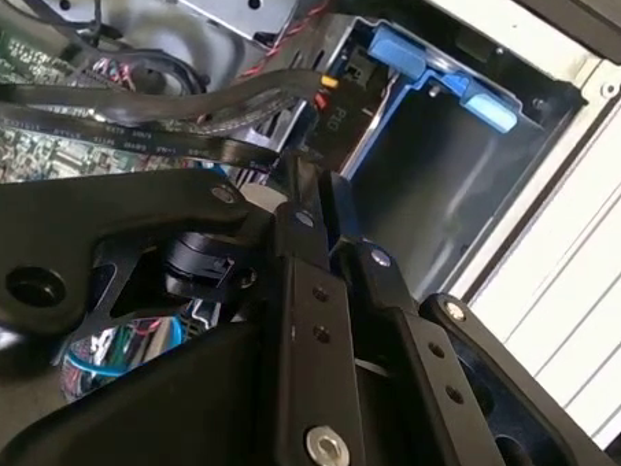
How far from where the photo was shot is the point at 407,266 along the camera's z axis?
0.21 m

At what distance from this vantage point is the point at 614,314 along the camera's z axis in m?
0.38

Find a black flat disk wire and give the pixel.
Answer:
[128, 104]

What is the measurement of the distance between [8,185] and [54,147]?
0.24 meters

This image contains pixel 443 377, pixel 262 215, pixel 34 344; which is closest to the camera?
pixel 34 344

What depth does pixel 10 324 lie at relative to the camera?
65mm

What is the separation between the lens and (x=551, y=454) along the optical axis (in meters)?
0.09

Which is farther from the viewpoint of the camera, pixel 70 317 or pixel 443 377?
pixel 443 377

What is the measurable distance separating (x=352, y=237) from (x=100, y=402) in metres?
0.08

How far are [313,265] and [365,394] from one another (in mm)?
28

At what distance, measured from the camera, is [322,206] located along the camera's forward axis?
15.1 centimetres

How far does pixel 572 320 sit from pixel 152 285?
34.5 centimetres

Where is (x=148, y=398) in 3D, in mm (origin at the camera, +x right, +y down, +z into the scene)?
(-21, 21, 71)

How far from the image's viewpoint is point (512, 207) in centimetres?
16.6

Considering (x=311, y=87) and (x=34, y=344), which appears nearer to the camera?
(x=34, y=344)

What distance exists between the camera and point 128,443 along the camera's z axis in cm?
6.4

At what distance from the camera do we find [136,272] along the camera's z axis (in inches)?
4.22

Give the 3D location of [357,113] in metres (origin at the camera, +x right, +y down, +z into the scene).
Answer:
(0.014, -0.036, 0.163)
